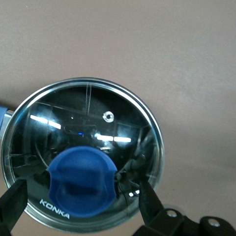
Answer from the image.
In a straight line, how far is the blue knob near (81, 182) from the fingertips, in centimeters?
About 1.2cm straight-line.

